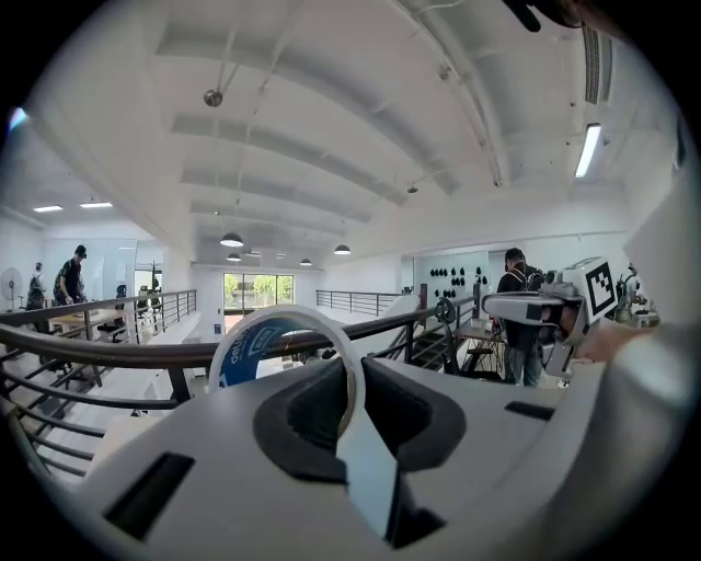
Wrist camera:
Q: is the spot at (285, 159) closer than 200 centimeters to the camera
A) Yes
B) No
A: B)
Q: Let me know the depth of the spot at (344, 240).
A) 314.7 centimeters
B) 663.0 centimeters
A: B)
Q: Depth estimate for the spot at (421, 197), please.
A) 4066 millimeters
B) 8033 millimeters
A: A)
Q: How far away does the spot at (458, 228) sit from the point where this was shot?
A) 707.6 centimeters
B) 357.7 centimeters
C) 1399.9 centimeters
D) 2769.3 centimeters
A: B)
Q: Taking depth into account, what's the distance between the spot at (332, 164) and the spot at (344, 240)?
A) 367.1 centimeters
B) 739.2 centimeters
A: A)
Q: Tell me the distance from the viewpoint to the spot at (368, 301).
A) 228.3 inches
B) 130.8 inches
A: A)
